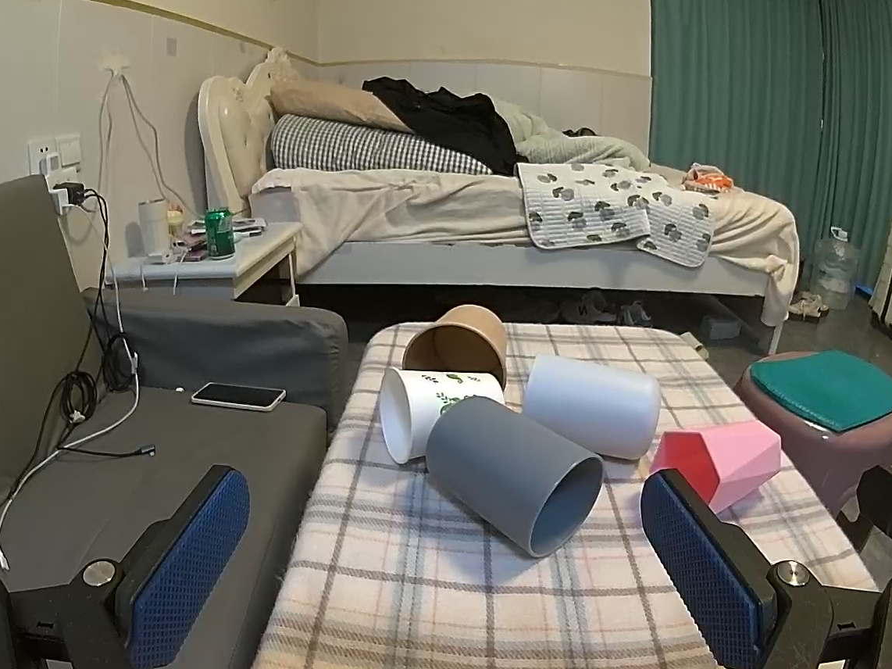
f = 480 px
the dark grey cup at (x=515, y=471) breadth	6.7 cm.
